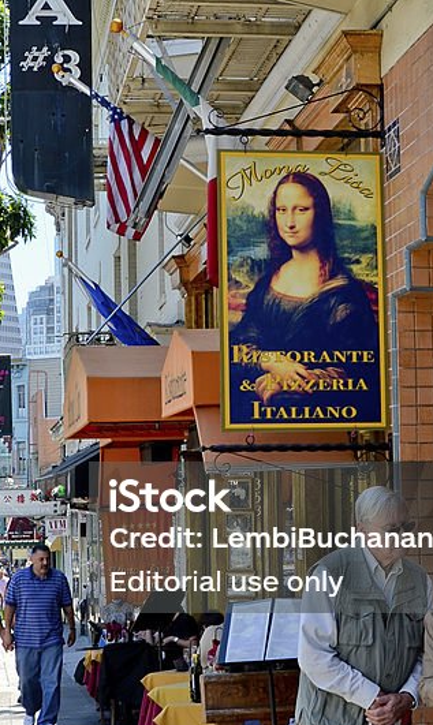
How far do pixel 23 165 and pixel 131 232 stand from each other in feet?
6.80

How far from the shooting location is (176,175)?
1539 cm

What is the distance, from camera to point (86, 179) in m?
15.9

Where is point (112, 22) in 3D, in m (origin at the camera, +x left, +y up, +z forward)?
(0.84, 2.75, 11.83)

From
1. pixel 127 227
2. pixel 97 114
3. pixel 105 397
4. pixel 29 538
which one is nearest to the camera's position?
pixel 105 397

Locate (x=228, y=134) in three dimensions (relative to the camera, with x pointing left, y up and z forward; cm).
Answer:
(-8, 146, 939)

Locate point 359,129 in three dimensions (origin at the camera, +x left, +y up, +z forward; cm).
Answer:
(-97, 158, 987)

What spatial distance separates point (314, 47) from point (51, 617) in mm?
6094

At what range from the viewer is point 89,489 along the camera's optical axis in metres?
18.9

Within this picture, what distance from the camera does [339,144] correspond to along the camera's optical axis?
33.1 feet

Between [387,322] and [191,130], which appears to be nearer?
[387,322]

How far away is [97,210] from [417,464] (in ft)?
66.7

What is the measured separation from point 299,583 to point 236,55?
6009 millimetres

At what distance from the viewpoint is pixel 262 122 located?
42.6ft

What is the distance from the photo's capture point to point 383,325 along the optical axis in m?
9.15

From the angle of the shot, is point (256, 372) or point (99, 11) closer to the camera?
point (256, 372)

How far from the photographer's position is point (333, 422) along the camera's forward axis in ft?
29.5

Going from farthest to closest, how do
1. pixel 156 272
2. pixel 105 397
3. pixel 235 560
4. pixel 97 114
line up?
pixel 97 114
pixel 156 272
pixel 105 397
pixel 235 560

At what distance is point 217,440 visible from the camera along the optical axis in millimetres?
9771

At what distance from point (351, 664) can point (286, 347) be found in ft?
10.4

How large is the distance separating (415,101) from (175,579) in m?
3.22

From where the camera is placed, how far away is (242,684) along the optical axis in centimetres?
875

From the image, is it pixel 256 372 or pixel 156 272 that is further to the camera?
pixel 156 272
